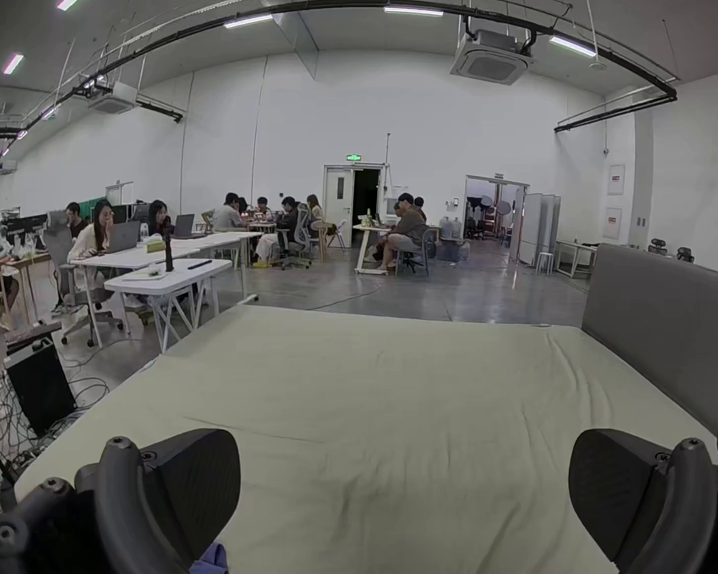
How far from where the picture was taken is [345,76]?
20.127 ft

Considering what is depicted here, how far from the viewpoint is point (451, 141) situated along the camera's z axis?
6291 millimetres

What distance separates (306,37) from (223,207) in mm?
4493

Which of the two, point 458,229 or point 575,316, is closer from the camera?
point 575,316

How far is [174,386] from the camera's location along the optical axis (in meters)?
0.813

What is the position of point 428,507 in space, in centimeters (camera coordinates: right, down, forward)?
(12.1, 43.7, 45.9)

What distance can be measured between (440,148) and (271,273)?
193.50 inches

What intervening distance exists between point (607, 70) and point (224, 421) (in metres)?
8.765

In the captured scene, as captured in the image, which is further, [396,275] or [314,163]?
[314,163]

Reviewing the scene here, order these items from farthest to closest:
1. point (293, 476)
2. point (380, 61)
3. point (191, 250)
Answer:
point (380, 61) → point (191, 250) → point (293, 476)

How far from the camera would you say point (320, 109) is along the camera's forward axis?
21.178ft

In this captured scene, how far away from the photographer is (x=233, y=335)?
1216mm

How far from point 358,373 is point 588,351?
105.3cm

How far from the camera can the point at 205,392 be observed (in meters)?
0.808

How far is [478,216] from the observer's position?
7.313 m

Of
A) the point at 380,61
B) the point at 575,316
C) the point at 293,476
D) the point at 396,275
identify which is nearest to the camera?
the point at 293,476

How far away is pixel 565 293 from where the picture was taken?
4065 millimetres

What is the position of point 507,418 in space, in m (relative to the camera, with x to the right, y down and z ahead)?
(0.412, 0.379, 0.700)

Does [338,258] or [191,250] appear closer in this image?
[191,250]

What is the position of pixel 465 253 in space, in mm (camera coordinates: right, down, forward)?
(2374, -760, 6192)

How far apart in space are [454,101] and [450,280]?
480.3 cm

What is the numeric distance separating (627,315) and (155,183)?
10.505 meters

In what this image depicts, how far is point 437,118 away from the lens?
20.279 feet
